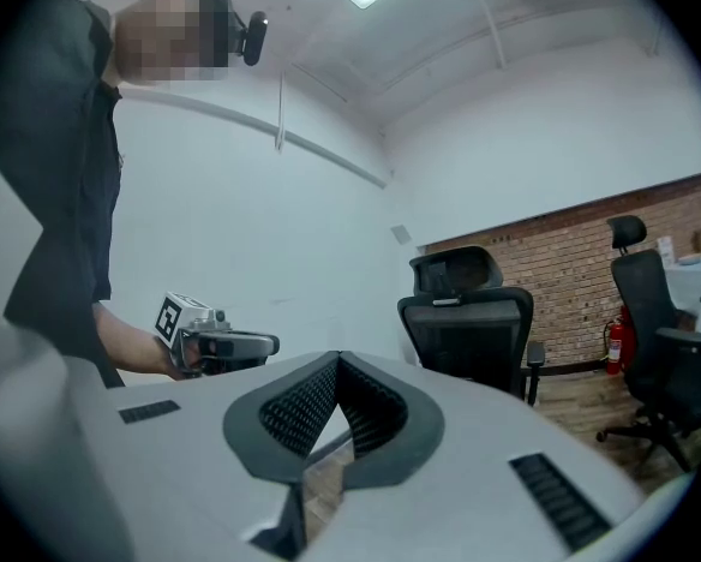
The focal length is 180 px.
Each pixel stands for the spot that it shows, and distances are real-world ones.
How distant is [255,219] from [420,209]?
165.7 centimetres

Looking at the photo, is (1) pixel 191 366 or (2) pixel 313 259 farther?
(2) pixel 313 259

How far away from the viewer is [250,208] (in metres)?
0.848

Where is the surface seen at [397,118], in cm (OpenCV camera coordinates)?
(62.8, -206.9, 178.0)

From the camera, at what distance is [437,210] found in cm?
169.6

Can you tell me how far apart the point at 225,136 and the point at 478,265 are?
4.630ft

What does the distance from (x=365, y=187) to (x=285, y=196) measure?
90.8 cm

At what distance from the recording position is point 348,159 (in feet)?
4.664

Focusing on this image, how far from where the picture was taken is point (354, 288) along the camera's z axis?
1.337m

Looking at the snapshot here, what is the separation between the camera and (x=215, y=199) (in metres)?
0.718

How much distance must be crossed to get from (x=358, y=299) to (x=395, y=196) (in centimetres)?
134.4

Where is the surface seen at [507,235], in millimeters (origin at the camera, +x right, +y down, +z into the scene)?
(1448, -389, 1346)

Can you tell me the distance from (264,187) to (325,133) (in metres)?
0.849

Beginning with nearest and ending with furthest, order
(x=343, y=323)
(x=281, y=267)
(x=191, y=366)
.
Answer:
(x=191, y=366), (x=281, y=267), (x=343, y=323)

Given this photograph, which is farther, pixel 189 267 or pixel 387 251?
pixel 387 251

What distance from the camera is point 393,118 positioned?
5.846 ft

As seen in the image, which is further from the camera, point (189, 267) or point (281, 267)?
point (281, 267)

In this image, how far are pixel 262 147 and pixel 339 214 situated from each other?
713 millimetres

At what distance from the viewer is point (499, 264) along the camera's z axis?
1.425 m

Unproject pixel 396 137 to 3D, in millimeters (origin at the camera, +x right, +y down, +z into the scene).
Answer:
(599, -1798, 1865)

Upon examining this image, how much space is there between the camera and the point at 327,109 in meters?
1.307

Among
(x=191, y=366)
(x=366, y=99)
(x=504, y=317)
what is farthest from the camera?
(x=366, y=99)

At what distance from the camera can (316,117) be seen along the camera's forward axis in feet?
3.950
